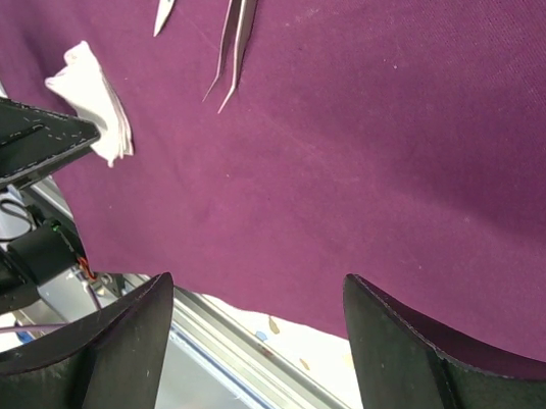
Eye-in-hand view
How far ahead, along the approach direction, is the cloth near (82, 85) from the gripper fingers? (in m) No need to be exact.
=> About 0.19m along the axis.
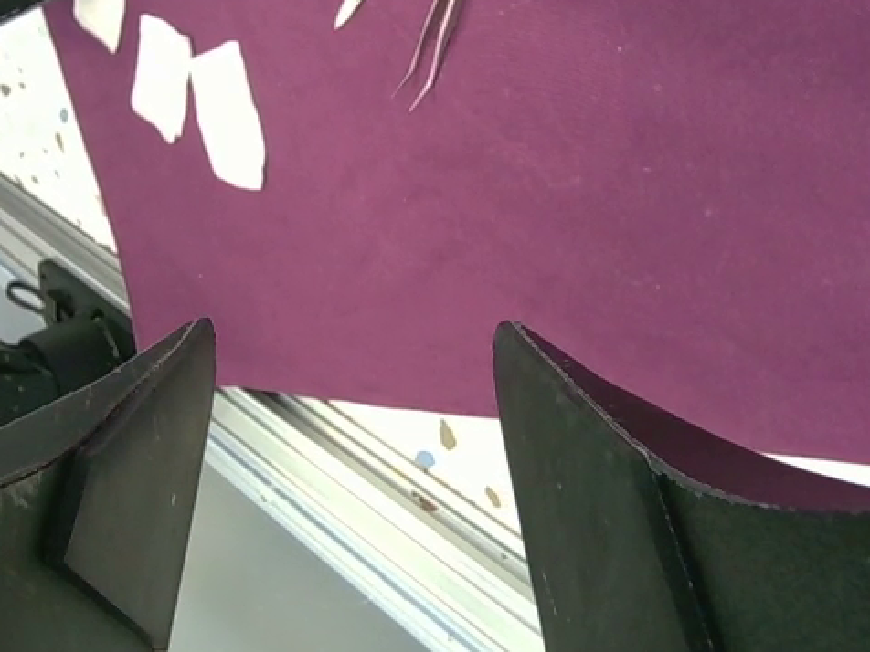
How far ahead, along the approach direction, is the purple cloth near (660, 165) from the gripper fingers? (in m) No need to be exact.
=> About 0.11m along the axis.
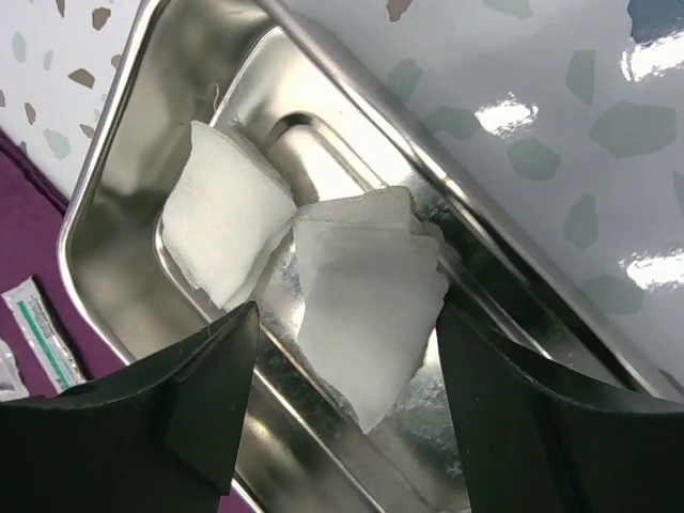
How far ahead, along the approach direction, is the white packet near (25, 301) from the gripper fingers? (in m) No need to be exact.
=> About 0.07m along the axis.
